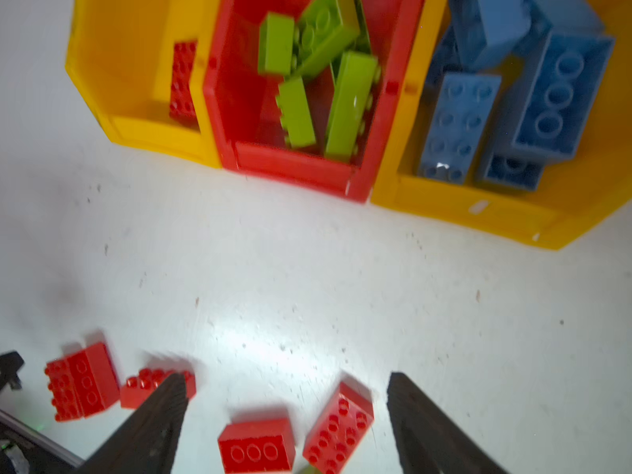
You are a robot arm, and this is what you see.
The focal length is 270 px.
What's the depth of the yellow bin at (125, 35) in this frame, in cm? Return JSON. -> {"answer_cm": 24}
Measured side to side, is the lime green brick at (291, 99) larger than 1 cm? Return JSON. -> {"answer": true}
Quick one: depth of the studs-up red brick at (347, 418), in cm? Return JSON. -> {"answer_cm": 22}
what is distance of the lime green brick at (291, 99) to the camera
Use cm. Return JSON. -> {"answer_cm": 20}
